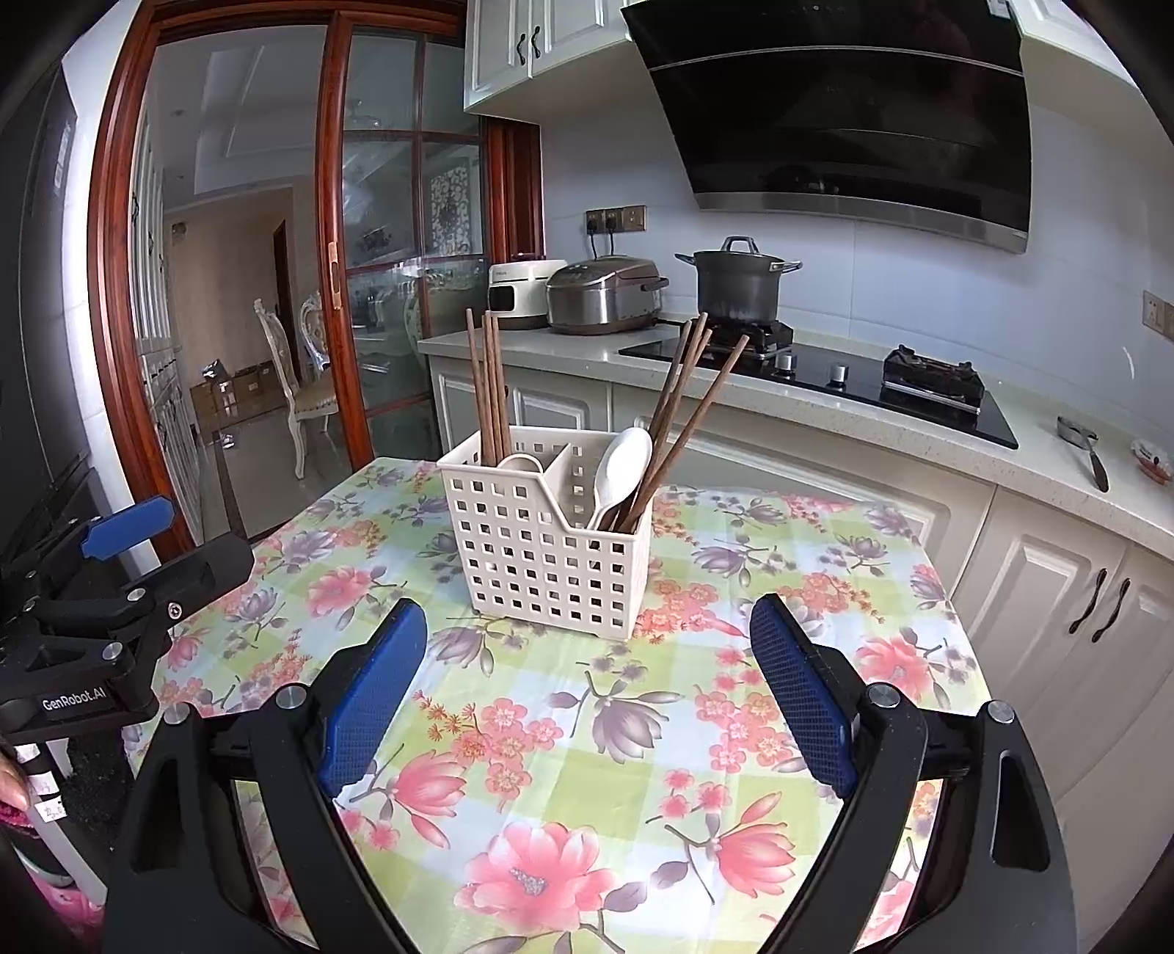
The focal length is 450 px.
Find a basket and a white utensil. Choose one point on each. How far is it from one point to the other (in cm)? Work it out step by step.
Basket: pixel (532, 564), depth ~ 33.2 cm
White utensil: pixel (625, 459), depth ~ 31.8 cm
Gap across the image ~ 10.3 cm
Depth gap = 33.2 - 31.8 = 1.4 cm
Straight-line distance = sqrt(gap across the image**2 + depth gap**2) = sqrt(10.3**2 + 1.4**2) = 10.4 cm
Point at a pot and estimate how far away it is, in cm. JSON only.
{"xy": [735, 282], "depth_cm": 84.7}
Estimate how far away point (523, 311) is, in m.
1.303
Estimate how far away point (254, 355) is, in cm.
431.3
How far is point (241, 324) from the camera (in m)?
3.993
